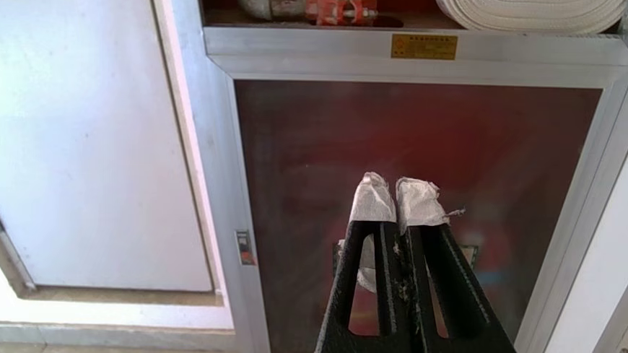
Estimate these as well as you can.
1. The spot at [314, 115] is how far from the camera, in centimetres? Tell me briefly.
The spot at [314, 115] has a depth from the camera of 72.7 centimetres.
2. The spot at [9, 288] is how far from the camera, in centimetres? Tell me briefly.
The spot at [9, 288] has a depth from the camera of 134.4 centimetres.
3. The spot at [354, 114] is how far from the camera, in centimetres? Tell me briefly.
The spot at [354, 114] has a depth from the camera of 72.0 centimetres.
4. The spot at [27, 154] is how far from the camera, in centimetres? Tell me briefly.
The spot at [27, 154] has a depth from the camera of 111.8 centimetres.
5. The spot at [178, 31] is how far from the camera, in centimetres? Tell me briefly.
The spot at [178, 31] has a depth from the camera of 68.6 centimetres.
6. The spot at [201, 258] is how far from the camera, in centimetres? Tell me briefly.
The spot at [201, 258] has a depth from the camera of 124.7 centimetres.
